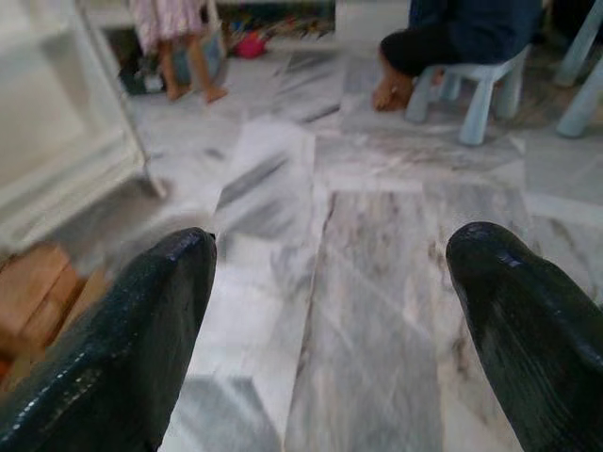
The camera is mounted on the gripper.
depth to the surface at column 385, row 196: 126.6 cm
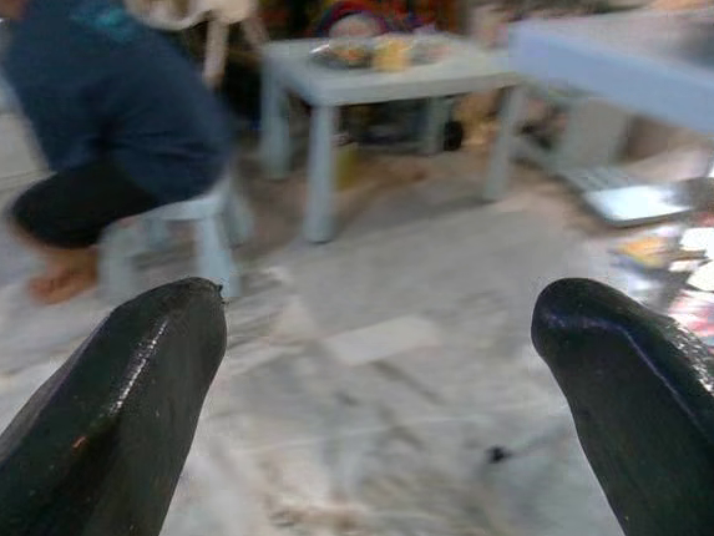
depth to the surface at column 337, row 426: 99.7 cm
